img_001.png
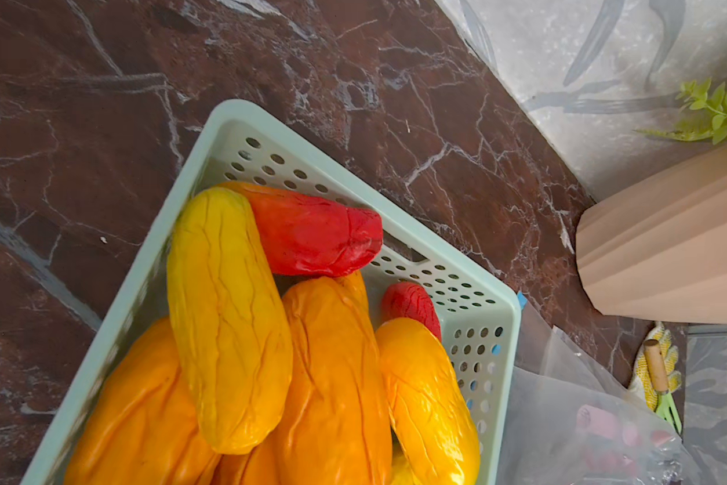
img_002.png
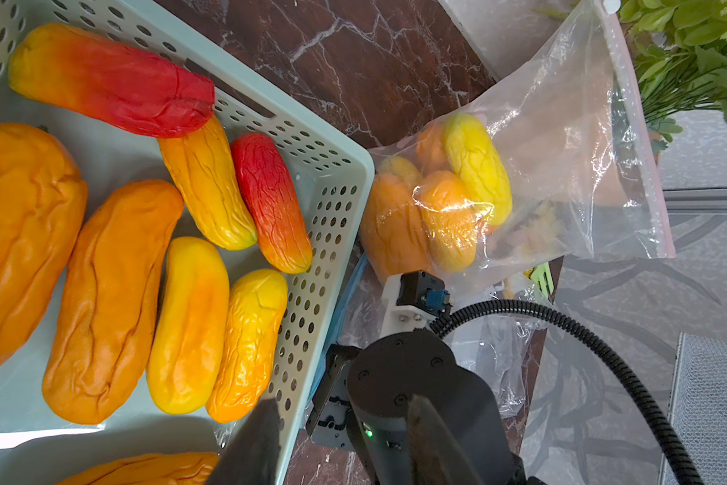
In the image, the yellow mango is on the right.
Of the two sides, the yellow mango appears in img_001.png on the left.
